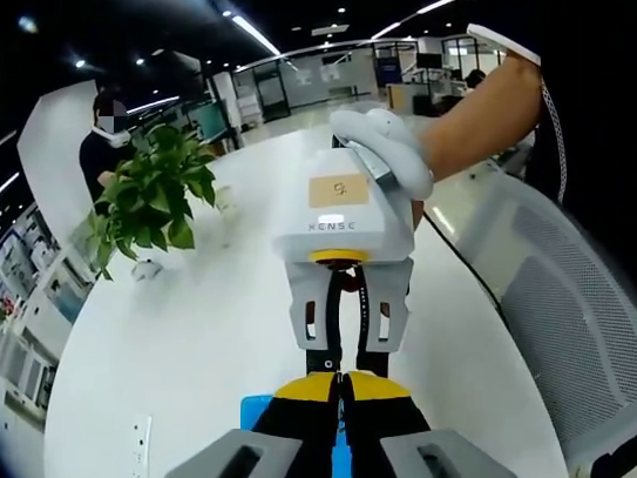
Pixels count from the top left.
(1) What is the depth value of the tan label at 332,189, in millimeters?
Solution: ~102 millimeters
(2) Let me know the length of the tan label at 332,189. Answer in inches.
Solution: ~1.0 inches
